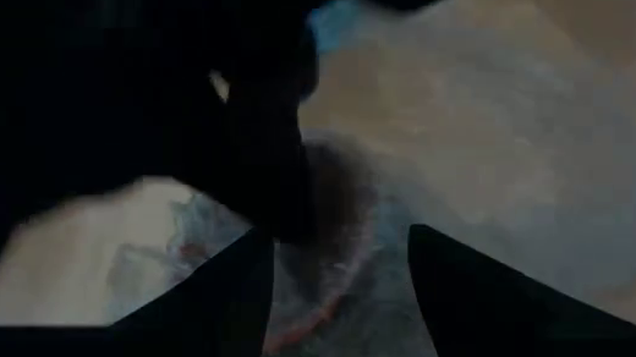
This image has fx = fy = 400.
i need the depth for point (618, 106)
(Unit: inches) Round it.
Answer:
about 9 inches
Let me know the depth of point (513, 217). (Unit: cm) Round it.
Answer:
about 22 centimeters
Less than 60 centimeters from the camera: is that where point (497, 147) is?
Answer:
yes
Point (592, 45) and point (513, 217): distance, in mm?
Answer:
about 130 millimeters
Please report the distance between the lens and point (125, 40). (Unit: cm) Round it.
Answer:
about 6 centimeters
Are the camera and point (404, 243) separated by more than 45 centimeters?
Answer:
no
